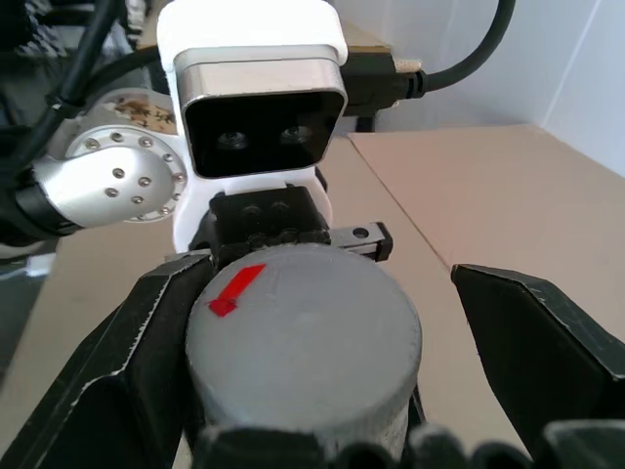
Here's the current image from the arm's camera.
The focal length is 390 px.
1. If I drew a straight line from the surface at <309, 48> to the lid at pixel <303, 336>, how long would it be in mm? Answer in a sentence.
They're about 70 mm apart.
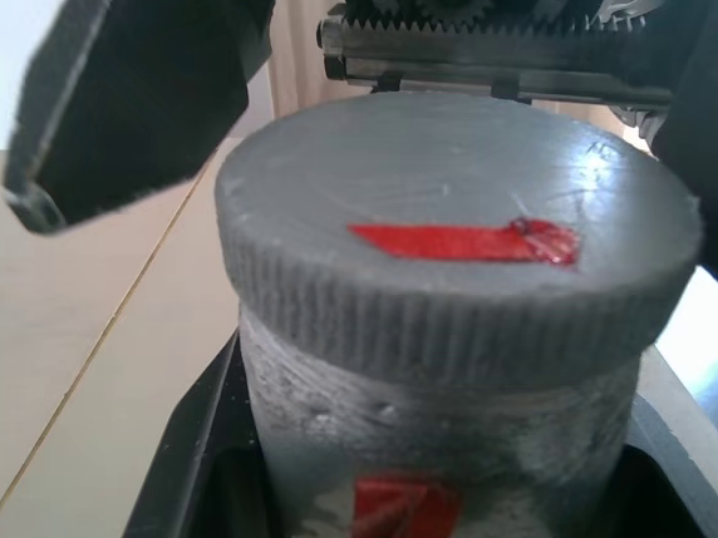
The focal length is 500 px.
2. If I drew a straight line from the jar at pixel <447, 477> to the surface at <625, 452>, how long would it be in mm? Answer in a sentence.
They're about 26 mm apart.
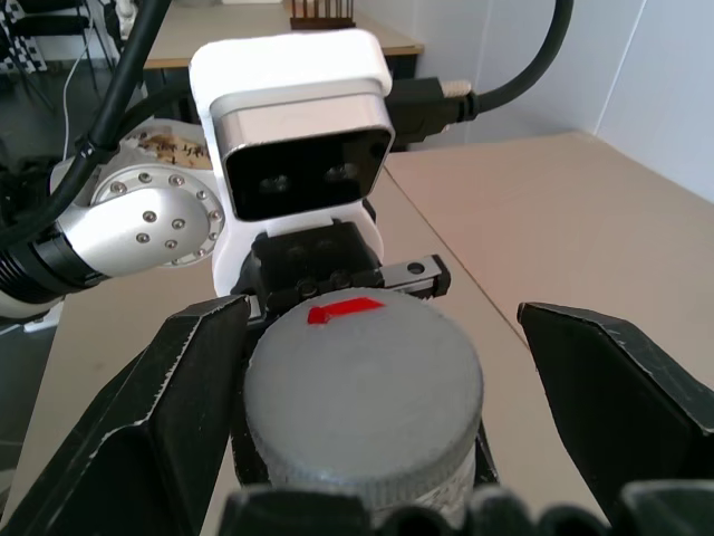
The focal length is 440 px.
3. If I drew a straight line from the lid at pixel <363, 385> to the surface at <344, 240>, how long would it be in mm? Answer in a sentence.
They're about 67 mm apart.
